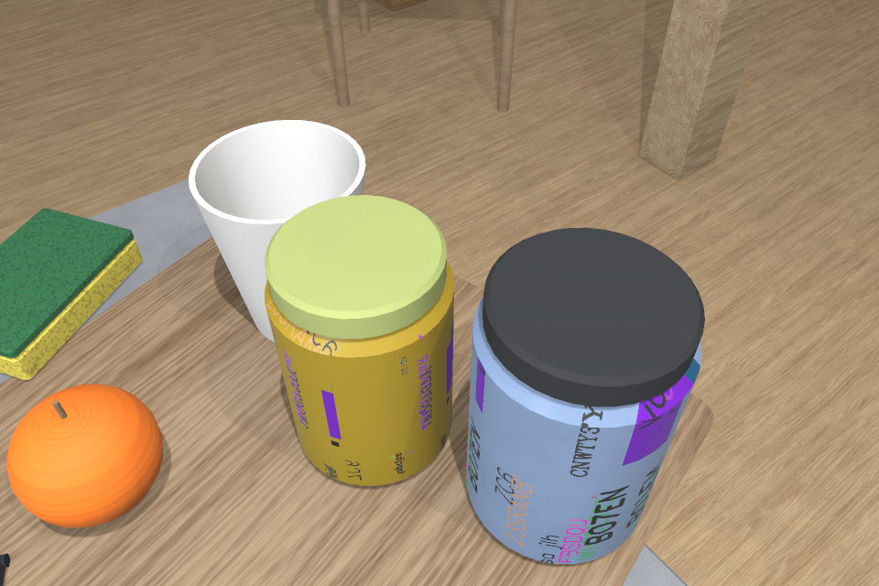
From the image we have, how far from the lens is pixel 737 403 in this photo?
3.745 feet

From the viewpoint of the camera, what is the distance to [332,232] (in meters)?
0.295

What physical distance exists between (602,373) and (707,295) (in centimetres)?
115.4

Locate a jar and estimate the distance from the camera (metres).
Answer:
(577, 389), 0.235 metres

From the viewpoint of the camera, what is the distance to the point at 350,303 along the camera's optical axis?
26.7 centimetres

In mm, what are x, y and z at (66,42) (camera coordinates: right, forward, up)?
(-1007, 1979, 676)

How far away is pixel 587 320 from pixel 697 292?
0.142ft

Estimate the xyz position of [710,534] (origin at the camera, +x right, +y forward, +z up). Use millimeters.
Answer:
(367, 991, -326)

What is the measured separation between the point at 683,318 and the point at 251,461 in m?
0.219

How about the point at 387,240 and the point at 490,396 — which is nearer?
the point at 490,396

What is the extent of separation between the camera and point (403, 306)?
0.269 meters

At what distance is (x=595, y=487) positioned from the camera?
0.270m

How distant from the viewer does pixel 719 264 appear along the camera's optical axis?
1.362 m

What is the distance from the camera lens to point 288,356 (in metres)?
0.292

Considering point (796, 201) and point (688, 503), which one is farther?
point (796, 201)

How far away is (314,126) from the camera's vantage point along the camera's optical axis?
386 millimetres

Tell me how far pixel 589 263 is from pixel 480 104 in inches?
60.96

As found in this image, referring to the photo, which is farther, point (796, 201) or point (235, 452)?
point (796, 201)
